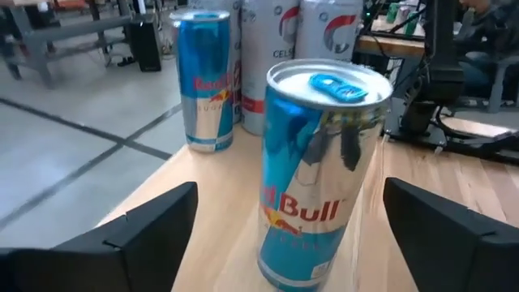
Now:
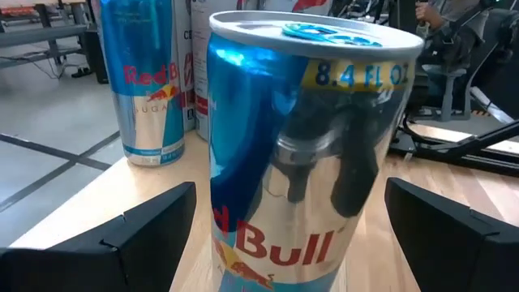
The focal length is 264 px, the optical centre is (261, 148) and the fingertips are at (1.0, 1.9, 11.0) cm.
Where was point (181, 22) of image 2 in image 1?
[233, 37]
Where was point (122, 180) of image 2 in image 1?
[185, 164]
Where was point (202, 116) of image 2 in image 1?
[247, 112]
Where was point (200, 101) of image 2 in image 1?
[246, 101]
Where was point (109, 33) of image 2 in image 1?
[182, 52]
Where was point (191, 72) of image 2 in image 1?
[239, 76]
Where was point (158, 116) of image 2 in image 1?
[215, 113]
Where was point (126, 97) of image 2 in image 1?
[191, 98]
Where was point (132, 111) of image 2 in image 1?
[195, 109]
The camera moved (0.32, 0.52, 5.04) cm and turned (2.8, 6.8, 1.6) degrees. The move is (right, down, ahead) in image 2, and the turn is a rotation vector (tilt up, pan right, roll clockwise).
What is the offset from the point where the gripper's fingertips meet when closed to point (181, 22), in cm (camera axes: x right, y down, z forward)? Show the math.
Same point in image 1: (233, 37)
Lens distortion: small
Corrected for the turn = (233, 37) rotated by (-2.8, -6.8, -1.6) degrees = (199, 51)
Shift in y = 51 - 22 = 29 px
Pixels from centre = 51 - 148 = -97 px
Depth = (focal length * move down - pixels from centre * move ahead) / shift = (264 * 0.52 - (-97) * 5.04) / 29 = (137.28 - (-488.88)) / 29 = 626.16 / 29 = 21.6 cm
Right of the camera = (x - centre x) * depth / focal length = (181 - 261) * 21.6 / 264 = -6.5 cm
Down from the camera = (y - centre y) * depth / focal length = (22 - 148) * 21.6 / 264 = -10.3 cm
Offset = (right, down, depth) - fingertips = (-6.5, -10.3, 21.6) - (1.0, 1.9, 11.0) = (-7.5, -12.2, 10.6) cm
Would the fingertips close on that exact spot? no
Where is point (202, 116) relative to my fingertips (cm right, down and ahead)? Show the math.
Same point in image 1: (247, 112)
Lens distortion: small
Corrected for the turn = (247, 112) rotated by (-2.8, -6.8, -1.6) degrees = (215, 126)
Shift in x = 215 - 202 = 13 px
Pixels from centre = 215 - 261 = -46 px
Depth = (focal length * move right - pixels from centre * move ahead) / shift = (264 * 0.32 - (-46) * 5.04) / 13 = (84.48 - (-231.84)) / 13 = 316.32 / 13 = 24.3 cm
Right of the camera = (x - centre x) * depth / focal length = (202 - 261) * 24.3 / 264 = -5.4 cm
Down from the camera = (y - centre y) * depth / focal length = (116 - 148) * 24.3 / 264 = -2.9 cm
Offset = (right, down, depth) - fingertips = (-5.4, -2.9, 24.3) - (1.0, 1.9, 11.0) = (-6.4, -4.8, 13.3) cm
Would the fingertips close on that exact spot? no
